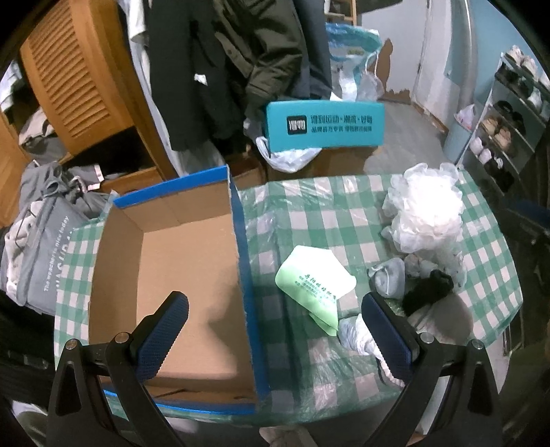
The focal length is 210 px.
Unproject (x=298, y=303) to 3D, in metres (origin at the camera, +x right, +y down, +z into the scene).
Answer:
(0.033, 0.099, 0.279)

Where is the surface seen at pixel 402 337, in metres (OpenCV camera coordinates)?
(0.049, 0.041, 0.063)

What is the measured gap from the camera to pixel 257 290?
0.303 meters

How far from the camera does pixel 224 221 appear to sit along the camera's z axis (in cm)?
37.4

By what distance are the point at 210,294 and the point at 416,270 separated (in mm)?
333

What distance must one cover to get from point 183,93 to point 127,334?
56.8cm

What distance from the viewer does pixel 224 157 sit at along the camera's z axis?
850 millimetres

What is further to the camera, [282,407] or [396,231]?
[396,231]

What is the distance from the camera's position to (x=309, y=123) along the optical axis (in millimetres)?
487

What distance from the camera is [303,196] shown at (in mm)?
376

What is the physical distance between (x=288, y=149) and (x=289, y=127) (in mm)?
59

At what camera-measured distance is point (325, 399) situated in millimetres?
205

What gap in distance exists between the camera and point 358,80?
17.83 inches

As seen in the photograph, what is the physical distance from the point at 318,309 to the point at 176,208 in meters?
0.282

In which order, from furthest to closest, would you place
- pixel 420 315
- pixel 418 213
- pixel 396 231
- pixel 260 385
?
1. pixel 396 231
2. pixel 418 213
3. pixel 420 315
4. pixel 260 385

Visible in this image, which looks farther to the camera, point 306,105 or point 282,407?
point 306,105

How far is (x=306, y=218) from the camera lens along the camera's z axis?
358mm

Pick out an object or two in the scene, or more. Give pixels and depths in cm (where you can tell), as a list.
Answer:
- teal box [325, 125]: 49.2 cm
- white rolled sock [357, 333]: 21.5 cm
- folded green cloth [315, 279]: 28.9 cm
- grey bag [41, 248]
- wooden wardrobe [79, 75]
- grey sock [390, 275]: 26.6 cm
